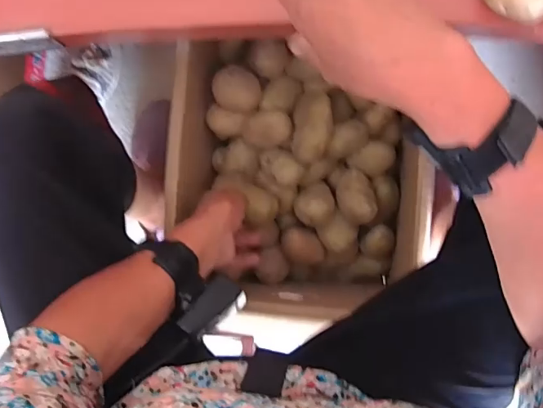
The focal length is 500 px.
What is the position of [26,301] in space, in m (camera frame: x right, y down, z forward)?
(-0.211, 0.091, 0.399)

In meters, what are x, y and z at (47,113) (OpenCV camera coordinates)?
(-0.197, -0.076, 0.406)

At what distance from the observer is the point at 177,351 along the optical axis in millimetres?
424

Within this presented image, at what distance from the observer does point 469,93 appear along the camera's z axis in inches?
9.74

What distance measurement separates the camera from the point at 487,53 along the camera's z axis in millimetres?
757

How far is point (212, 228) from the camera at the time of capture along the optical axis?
1.578 feet

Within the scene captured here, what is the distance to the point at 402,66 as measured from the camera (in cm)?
25.4

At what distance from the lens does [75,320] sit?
353mm

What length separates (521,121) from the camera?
253 mm

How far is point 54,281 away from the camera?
1.321 ft

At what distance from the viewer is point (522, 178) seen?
25.2 centimetres

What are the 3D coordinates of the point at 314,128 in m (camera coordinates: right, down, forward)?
(0.051, -0.087, 0.583)
